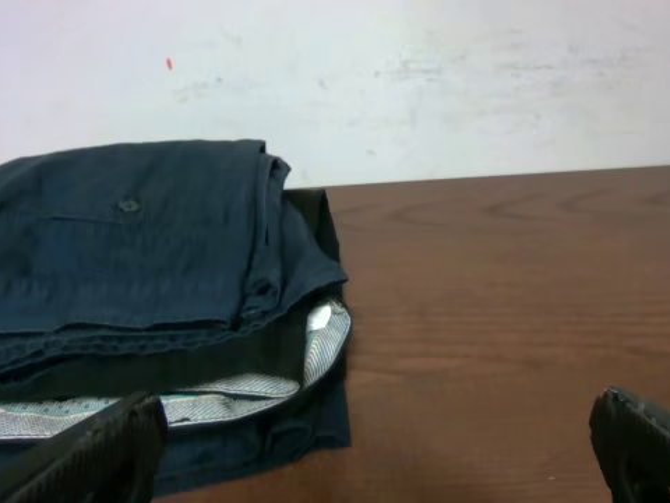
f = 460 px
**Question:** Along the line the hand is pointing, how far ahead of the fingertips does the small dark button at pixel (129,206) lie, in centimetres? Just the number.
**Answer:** 23.1

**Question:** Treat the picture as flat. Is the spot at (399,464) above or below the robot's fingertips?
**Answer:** below

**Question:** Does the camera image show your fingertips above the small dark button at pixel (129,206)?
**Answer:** no

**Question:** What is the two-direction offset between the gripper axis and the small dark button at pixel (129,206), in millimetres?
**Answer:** 179 left; 40 down

